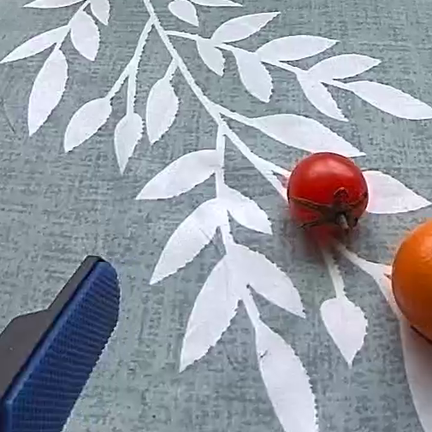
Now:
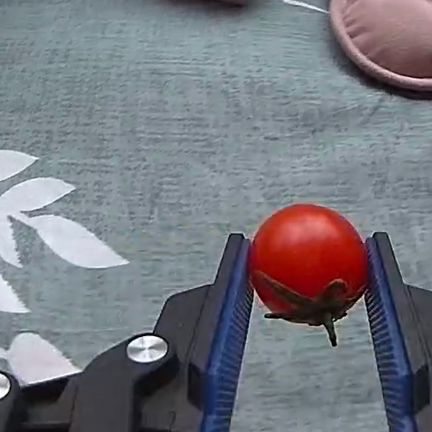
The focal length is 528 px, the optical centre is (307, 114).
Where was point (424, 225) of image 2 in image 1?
out of view
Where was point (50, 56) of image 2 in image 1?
out of view
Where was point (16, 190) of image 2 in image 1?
[325, 63]
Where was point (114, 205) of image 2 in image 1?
[420, 74]
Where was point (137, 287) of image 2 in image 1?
out of view
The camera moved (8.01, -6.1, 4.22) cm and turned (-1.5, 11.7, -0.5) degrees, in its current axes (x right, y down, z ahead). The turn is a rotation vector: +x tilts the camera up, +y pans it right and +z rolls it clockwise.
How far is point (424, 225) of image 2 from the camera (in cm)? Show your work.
Same point in image 1: out of view, so can't triangulate
Estimated depth ≈ 22.2 cm
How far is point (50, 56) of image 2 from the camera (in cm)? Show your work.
Same point in image 1: out of view, so can't triangulate
Estimated depth ≈ 24.9 cm
